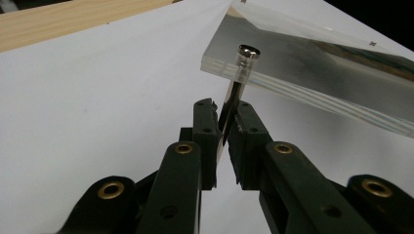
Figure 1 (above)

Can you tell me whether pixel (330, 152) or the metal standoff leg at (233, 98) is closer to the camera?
The metal standoff leg at (233, 98).

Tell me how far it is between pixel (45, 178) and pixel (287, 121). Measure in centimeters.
22.3 centimeters.

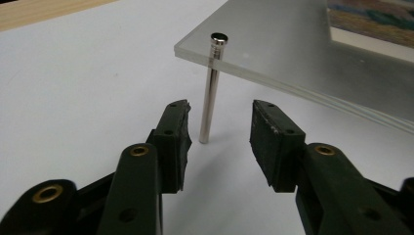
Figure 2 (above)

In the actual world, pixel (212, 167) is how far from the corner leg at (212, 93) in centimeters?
4.9 centimeters.

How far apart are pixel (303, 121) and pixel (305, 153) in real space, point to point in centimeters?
9.4 centimeters.

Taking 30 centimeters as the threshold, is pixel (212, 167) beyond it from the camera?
No.

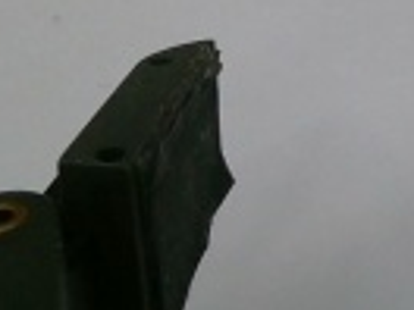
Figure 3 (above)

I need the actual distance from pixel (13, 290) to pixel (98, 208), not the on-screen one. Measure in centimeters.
1.3 centimeters.

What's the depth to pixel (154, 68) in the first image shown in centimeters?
23.6 centimeters.

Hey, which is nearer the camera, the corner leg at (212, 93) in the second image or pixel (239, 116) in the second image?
The corner leg at (212, 93) in the second image.

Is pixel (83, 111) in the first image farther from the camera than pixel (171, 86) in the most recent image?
Yes.

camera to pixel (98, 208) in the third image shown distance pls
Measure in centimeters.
7.7 centimeters.

